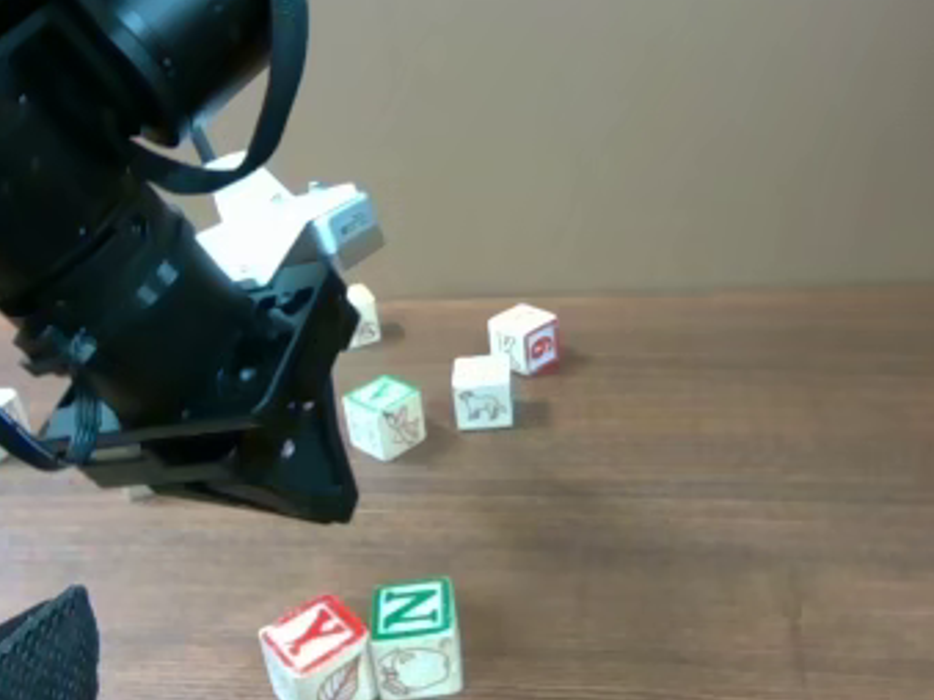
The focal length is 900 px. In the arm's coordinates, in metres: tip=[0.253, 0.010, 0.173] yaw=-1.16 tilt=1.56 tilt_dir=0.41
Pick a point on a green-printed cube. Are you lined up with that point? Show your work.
Green-printed cube: at (417, 649)
Spot straight below the gripper: below the picture
Error right in the picture ≈ -0.050 m
Error up in the picture ≈ 0.167 m
Picture right, in the arm's axes = (cos(yaw), sin(yaw)) = (cos(-1.16), sin(-1.16)) = (0.399, -0.917)
Picture up, in the arm's axes = (-sin(yaw), cos(yaw)) = (0.917, 0.399)
Move = error right × picture right + error up × picture up = -0.050 × (0.399, -0.917) + 0.167 × (0.917, 0.399) = (0.133, 0.112) m
New position = tip + move = (0.253, 0.010) + (0.133, 0.112) = (0.386, 0.122) m
Length of the move = √(0.133² + 0.112²) = 0.174 m
Lined up (within 0.02 m)? 0.174 ≥ 0.02, so no
